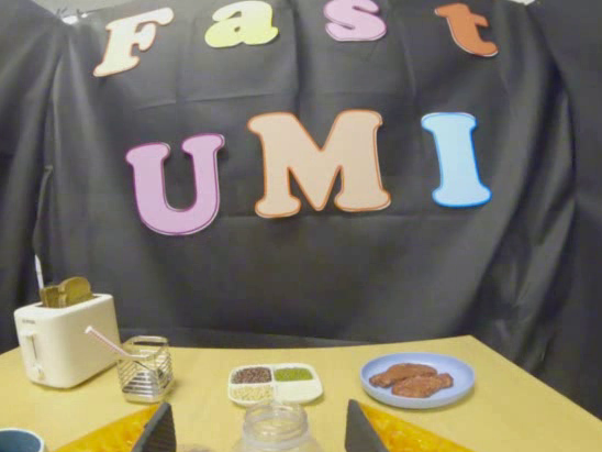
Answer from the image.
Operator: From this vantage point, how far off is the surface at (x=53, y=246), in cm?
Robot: Around 101.4 cm.
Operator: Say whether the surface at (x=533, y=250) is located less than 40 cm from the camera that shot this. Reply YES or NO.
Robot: NO
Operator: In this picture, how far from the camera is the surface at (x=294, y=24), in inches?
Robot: It's roughly 39.0 in from the lens.
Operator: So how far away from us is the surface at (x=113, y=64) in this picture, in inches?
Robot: The depth is 42.1 in.
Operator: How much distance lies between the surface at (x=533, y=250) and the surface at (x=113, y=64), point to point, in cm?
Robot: Roughly 149.8 cm.
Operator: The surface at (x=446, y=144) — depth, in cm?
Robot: Estimated at 88.9 cm.
